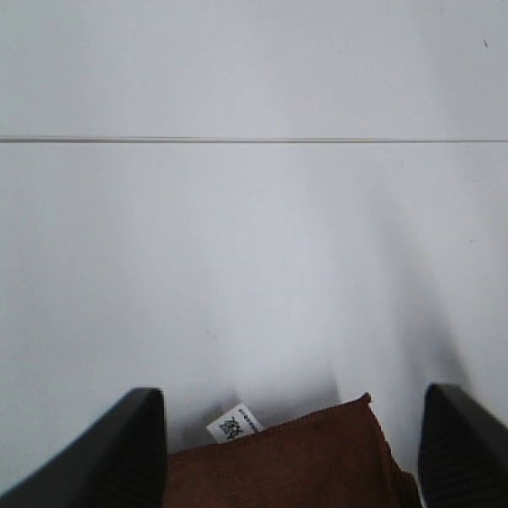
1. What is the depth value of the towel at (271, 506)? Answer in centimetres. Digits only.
31
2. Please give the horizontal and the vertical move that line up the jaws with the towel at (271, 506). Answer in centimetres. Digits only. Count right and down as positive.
[-1, 15]
